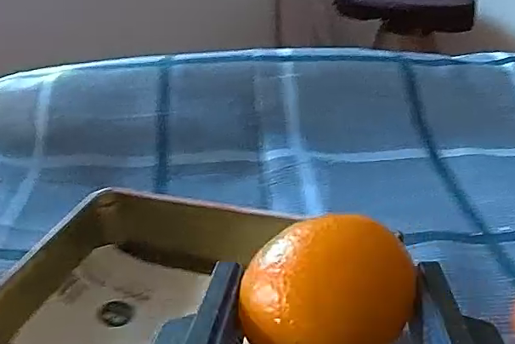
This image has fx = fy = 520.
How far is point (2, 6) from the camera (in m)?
1.092
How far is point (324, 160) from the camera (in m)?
0.388
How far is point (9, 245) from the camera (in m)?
0.284
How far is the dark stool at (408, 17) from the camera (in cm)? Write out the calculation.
True size ≈ 57.2 cm
Opposite edges: (338, 12), (473, 22)
Apparent size = √((473 − 338)² + (22 − 12)²) = 135 px
Depth = focal length × true size ÷ apparent size = 520 × 57.2 ÷ 135 = 220.3 cm
